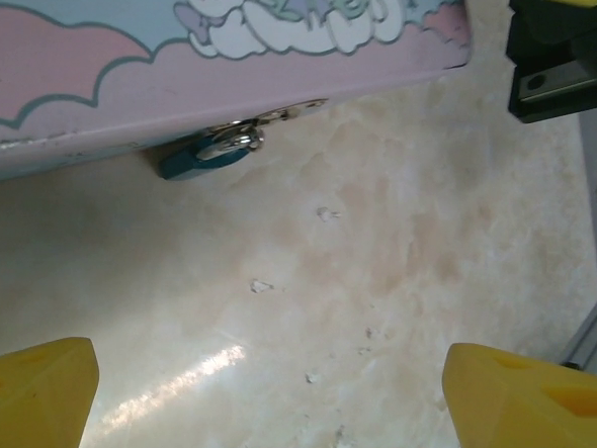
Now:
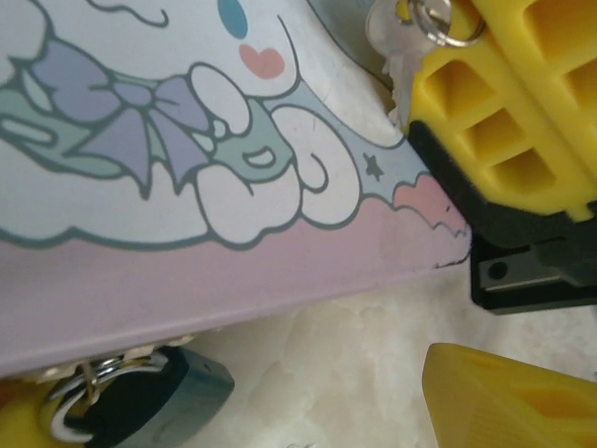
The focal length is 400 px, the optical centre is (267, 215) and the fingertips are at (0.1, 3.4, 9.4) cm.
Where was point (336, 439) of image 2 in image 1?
[354, 216]
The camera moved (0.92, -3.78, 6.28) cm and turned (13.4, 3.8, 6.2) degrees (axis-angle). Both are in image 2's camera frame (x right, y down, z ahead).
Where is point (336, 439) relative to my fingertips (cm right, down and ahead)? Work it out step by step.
Same point in image 1: (354, 216)
Lens distortion: small
With the camera's turn undone = (354, 216) rotated by (-13.4, -3.8, -6.2) degrees = (333, 302)
Shift in y = 302 - 439 = -137 px
Pixels from centre = 302 - 215 = 87 px
Depth = (focal length * move down - pixels from centre * move ahead) / shift = (400 * (-3.78) - 87 * 6.28) / (-137) = (-1512 - 546.36) / (-137) = -2058.36 / (-137) = 15.0 cm
Right of the camera = (x - centre x) * depth / focal length = (336 - 267) * 15.0 / 400 = 2.6 cm
Down from the camera = (y - centre y) * depth / focal length = (439 - 215) * 15.0 / 400 = 8.4 cm
Offset = (right, down, depth) - fingertips = (2.6, 8.4, 15.0) - (0.1, 3.4, 9.4) = (2.5, 5.0, 5.6) cm
Between the fingers? no
